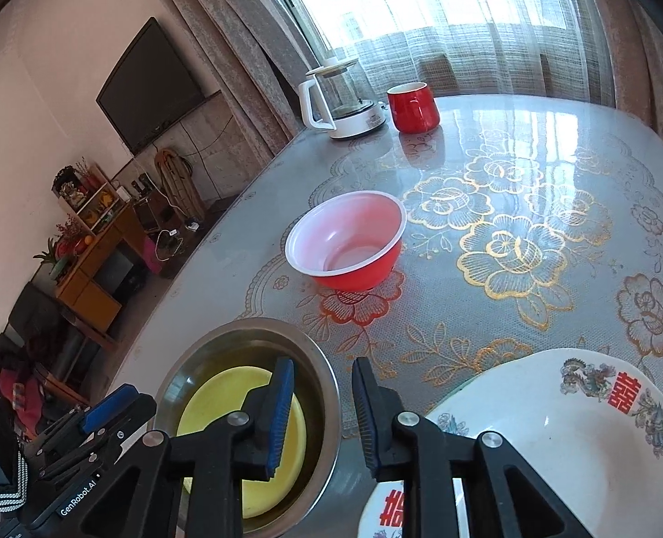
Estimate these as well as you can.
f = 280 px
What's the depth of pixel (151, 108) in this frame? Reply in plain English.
Roughly 1240 mm.
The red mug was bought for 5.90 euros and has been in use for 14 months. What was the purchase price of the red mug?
5.90 euros
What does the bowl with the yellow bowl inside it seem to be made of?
It seems to be made of shiny metal, probably stainless steel.
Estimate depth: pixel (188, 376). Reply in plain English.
Maybe 215 mm.
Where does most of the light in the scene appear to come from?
Daylight through the window
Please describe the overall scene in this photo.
A table with a shiny floral covering stands by a curtained window, holding several bowls, a plate with red characters, a red mug and a white-handled glass pot. Black gripper jaws reach in from the bottom edge. Behind the table on the left are a wall-mounted TV and a wooden desk with shelves.
